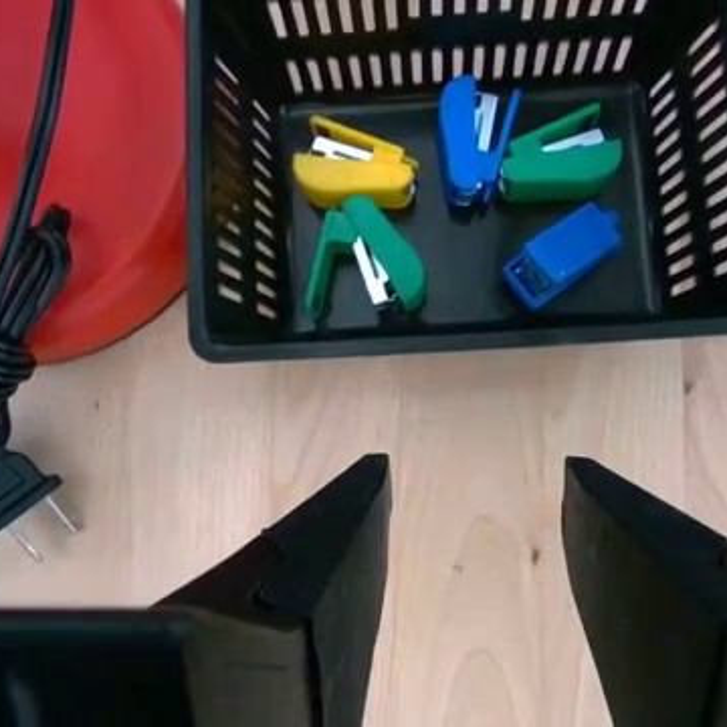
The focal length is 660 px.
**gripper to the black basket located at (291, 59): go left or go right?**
left

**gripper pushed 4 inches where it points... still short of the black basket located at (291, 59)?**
yes

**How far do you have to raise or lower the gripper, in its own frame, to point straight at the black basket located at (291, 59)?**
up by 3.1 inches

